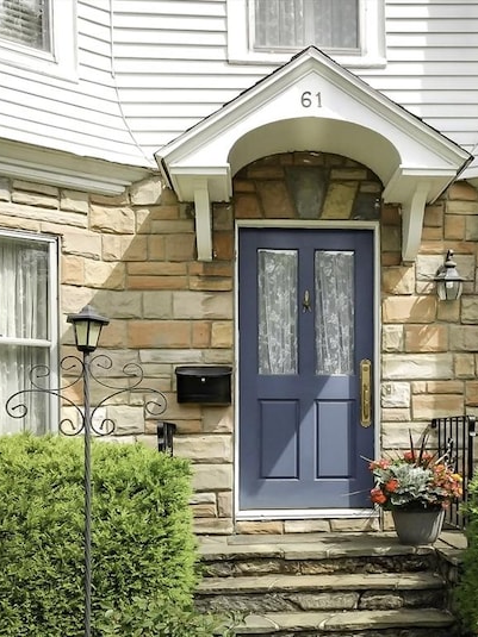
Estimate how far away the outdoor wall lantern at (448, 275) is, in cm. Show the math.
Edge pixels: (452, 249), (442, 301)
True size ≈ 37.9 cm
Apparent size = √((452 − 442)² + (301 − 249)²) = 53 px
Focal length ≈ 810 px
Distance from the camera = focal length × true size / apparent size = 810 × 37.9 / 53 = 579.2 cm
